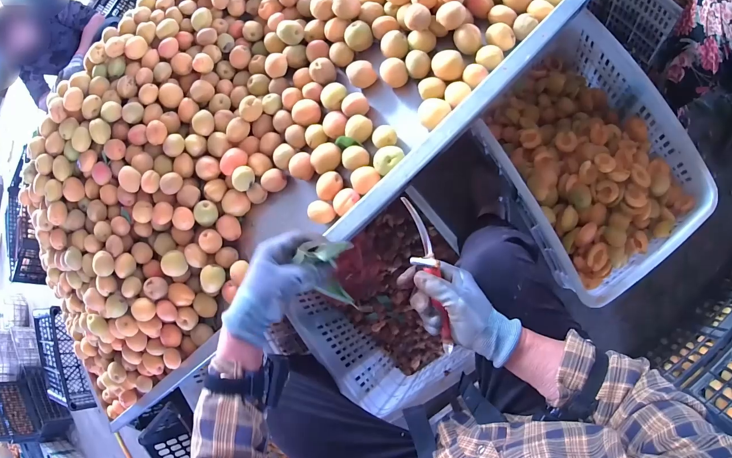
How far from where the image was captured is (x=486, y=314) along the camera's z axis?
1.158 feet

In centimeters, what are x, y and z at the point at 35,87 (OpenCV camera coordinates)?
(-141.5, -53.8, 89.3)

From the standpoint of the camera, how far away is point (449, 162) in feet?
2.715

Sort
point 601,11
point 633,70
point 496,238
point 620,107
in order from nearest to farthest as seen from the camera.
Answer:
point 496,238 → point 633,70 → point 620,107 → point 601,11

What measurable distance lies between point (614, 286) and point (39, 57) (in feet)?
6.565

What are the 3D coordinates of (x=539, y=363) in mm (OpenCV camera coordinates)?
(191, 154, 334)

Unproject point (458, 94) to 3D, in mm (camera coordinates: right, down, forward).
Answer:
(130, -183, 450)

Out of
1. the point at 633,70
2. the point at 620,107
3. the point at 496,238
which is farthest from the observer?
the point at 620,107

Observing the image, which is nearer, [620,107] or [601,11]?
[620,107]

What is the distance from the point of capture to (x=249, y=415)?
0.333 meters

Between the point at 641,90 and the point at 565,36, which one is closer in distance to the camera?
the point at 641,90

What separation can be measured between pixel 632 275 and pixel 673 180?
241mm

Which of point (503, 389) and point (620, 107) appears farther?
point (620, 107)

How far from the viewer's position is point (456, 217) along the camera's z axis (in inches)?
35.97

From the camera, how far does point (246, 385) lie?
350mm

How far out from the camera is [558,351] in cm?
33.3

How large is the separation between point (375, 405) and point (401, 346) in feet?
0.741

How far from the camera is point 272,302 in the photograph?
373mm

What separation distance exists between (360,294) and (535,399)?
52.0 cm

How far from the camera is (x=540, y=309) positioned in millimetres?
387

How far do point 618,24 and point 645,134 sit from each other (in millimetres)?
408

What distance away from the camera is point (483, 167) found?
29.98 inches

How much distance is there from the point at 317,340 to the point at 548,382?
48.0 cm
